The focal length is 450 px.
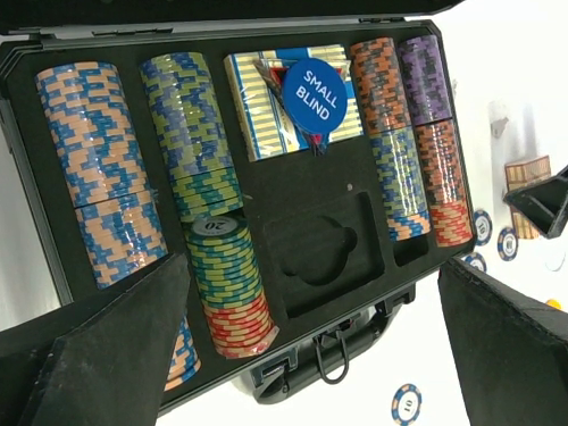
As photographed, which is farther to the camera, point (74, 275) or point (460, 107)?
point (460, 107)

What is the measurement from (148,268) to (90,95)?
128 millimetres

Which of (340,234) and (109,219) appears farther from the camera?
(340,234)

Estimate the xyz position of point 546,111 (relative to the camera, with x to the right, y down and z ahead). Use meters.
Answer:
(0.347, -0.133, 0.562)

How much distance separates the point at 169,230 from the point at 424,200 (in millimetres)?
195

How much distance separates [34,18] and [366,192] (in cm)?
22.7

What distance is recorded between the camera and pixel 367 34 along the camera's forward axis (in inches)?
12.98

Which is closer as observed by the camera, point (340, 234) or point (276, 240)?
point (276, 240)

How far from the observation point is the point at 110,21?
0.760ft

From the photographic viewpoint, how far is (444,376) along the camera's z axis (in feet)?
1.492

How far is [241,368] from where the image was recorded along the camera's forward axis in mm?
278

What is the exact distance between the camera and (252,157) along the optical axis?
277 mm

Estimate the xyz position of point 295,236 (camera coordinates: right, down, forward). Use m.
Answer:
(0.009, 0.017, 0.314)

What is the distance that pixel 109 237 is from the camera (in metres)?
0.226

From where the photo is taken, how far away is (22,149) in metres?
0.221

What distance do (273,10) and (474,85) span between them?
11.80 inches

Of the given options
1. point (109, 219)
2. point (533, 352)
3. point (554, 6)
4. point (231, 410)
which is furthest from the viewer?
point (554, 6)

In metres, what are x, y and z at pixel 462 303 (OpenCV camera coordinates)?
(0.050, 0.025, 0.122)

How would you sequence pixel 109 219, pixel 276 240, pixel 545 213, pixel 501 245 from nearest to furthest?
pixel 109 219
pixel 276 240
pixel 545 213
pixel 501 245

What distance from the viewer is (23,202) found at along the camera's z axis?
0.864 ft

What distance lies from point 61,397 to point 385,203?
287 mm

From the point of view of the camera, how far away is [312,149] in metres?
0.294

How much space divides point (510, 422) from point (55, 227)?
21.5 cm
